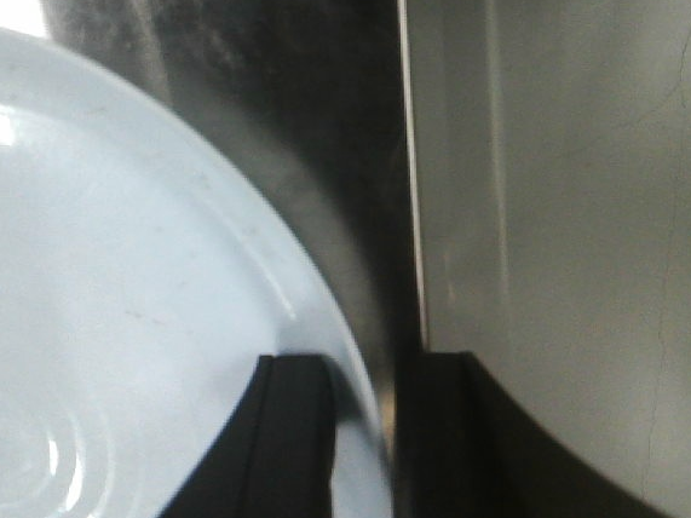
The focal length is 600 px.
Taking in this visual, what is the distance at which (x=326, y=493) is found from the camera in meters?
0.08

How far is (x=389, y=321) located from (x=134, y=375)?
5.7cm

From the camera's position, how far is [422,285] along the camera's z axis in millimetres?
113

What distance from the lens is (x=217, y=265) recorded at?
115 mm

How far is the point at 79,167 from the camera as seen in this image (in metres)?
0.11

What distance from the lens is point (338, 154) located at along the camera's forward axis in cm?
12.2

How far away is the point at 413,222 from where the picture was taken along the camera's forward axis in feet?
0.40

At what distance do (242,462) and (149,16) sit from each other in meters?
0.09

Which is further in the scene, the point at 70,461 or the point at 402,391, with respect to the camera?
the point at 70,461

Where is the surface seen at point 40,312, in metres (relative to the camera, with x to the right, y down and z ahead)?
(-0.060, 0.011, 0.121)

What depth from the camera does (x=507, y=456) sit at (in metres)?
0.08

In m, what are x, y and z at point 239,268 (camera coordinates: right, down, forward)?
(-0.020, 0.002, 0.114)

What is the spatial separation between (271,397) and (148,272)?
0.04 meters

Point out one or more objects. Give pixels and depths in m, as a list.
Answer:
- plate [115,304]: 0.119 m

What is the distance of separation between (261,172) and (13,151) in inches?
1.83

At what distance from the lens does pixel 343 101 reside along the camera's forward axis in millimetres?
120
